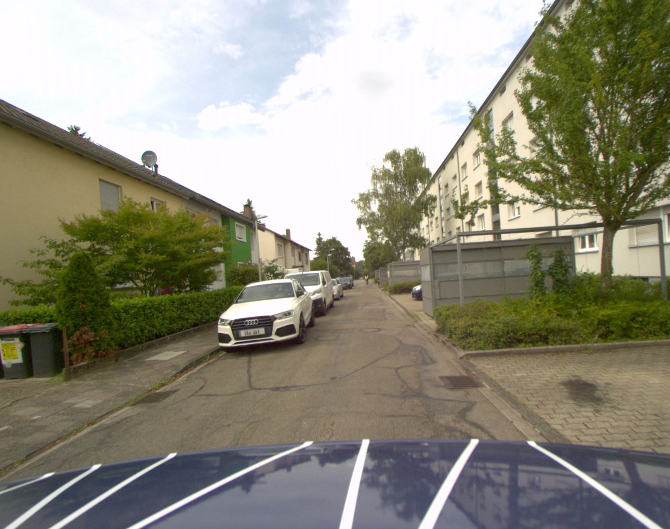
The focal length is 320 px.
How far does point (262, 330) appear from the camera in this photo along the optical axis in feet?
22.6

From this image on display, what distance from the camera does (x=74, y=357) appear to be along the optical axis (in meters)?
6.13

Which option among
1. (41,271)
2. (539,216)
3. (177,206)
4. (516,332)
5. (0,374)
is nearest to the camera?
(516,332)

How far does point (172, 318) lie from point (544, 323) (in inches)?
342

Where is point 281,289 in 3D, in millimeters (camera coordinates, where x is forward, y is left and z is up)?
(8727, 1363, -683)

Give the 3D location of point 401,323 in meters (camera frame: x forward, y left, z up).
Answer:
(10.27, -2.23, -1.95)

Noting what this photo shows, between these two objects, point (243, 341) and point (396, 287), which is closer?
point (243, 341)

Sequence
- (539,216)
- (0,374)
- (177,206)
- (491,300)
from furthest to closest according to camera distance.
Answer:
(539,216)
(177,206)
(491,300)
(0,374)

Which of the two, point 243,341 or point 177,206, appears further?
point 177,206

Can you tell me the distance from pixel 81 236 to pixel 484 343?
33.1 feet

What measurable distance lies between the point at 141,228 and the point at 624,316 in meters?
12.0

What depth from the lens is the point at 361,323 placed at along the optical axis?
35.4 feet

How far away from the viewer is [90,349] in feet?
20.0

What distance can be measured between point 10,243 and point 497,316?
1184 cm

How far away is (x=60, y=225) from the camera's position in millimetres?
9070

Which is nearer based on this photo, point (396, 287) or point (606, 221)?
point (606, 221)

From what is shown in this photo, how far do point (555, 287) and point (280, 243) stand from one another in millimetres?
31417

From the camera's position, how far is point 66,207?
34.9ft

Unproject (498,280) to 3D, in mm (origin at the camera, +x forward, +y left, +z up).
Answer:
(9460, -5100, -495)

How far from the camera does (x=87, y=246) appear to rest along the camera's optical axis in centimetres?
933

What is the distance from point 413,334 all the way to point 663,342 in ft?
16.6

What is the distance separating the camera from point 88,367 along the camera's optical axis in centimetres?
613

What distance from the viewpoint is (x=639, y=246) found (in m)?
11.2
